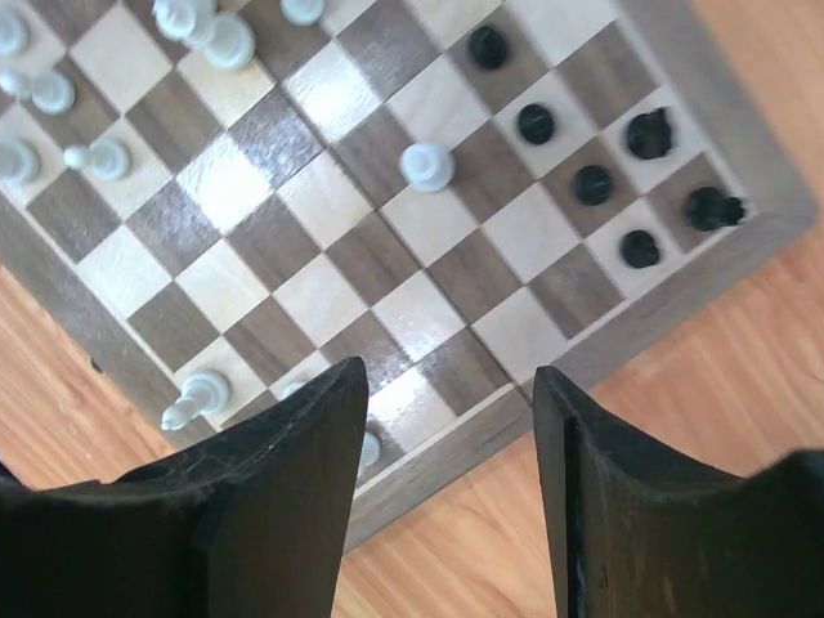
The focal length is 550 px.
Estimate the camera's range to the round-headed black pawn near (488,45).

That's 205 mm.

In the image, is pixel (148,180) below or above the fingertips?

Pixel (148,180) appears above the fingertips in the image.

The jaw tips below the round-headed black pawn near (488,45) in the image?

Yes.

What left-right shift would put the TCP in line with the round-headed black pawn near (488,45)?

Approximately 12 mm right.

